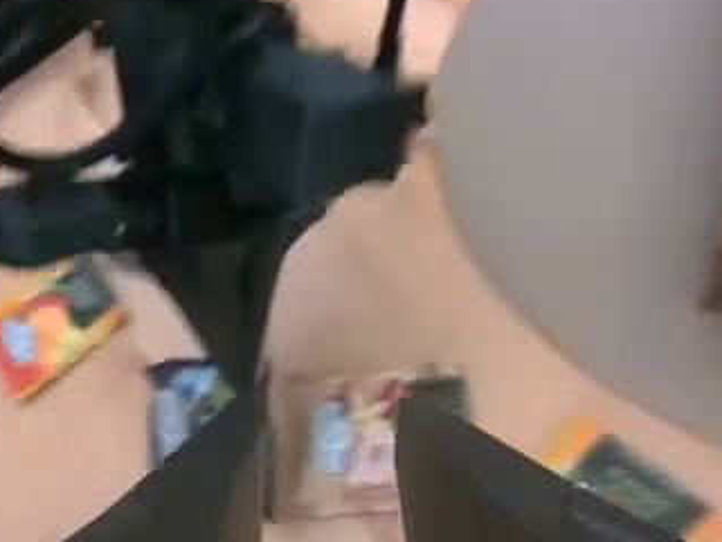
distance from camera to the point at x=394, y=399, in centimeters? 31.8 cm.
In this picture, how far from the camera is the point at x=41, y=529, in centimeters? 32.5 cm.
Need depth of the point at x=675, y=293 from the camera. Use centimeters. 31.9 cm.
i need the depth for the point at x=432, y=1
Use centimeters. 43.9 cm.
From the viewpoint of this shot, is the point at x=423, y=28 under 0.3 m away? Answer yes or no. No.
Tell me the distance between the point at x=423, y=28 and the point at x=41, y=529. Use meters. 0.337 m.
